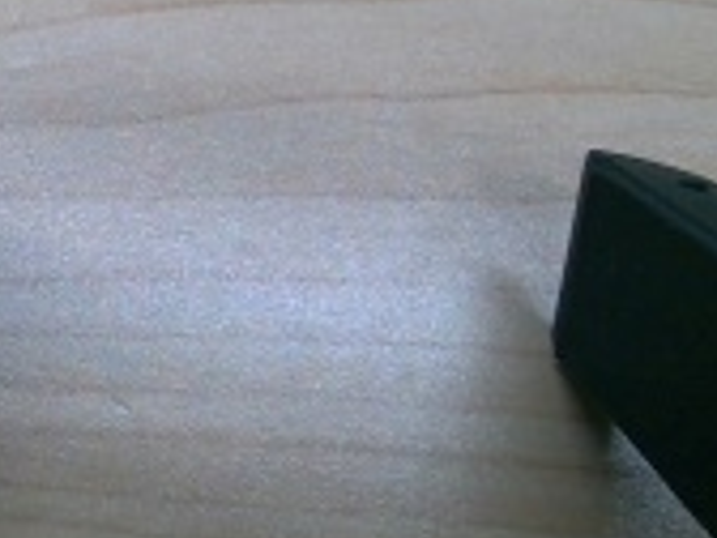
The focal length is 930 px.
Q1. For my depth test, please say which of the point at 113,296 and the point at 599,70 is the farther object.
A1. The point at 599,70

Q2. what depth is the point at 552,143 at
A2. 0.121 m

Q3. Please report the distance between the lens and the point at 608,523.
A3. 0.104 m

